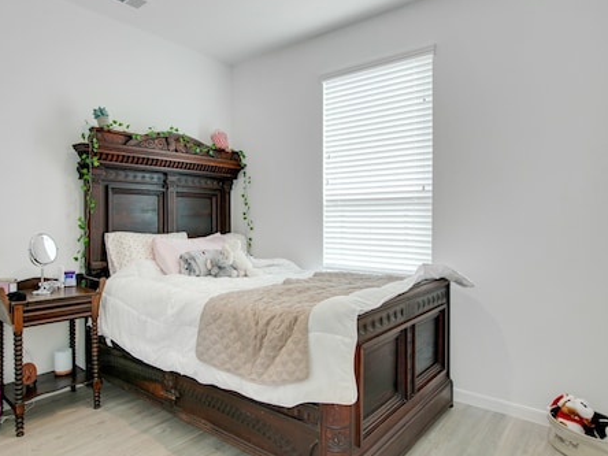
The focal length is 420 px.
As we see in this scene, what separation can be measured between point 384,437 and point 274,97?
3.08 meters

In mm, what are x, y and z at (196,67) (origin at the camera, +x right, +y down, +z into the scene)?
(-1057, -1561, 3995)

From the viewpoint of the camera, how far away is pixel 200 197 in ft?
12.9

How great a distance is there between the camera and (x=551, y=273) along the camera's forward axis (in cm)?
273

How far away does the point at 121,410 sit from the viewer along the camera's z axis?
8.69 ft

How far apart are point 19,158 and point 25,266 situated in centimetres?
75

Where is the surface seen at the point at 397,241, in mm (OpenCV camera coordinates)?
(710, 107, 3314)

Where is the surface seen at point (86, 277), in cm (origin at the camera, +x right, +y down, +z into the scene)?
(-159, 36, 290)

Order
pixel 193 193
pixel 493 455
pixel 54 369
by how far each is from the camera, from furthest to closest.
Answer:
pixel 193 193 > pixel 54 369 > pixel 493 455

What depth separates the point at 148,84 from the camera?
3555 millimetres

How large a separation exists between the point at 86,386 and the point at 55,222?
49.9 inches

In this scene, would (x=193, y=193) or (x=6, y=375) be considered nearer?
(x=6, y=375)

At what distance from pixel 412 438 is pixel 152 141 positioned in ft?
9.28

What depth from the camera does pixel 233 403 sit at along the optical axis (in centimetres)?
206

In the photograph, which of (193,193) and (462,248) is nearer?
(462,248)

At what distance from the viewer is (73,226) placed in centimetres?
300

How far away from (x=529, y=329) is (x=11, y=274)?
11.3ft

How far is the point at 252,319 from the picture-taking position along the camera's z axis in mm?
1901

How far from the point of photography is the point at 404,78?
326 centimetres

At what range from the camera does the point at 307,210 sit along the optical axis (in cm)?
380

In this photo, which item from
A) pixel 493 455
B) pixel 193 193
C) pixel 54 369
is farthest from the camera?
pixel 193 193

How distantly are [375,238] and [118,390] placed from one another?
2291 mm
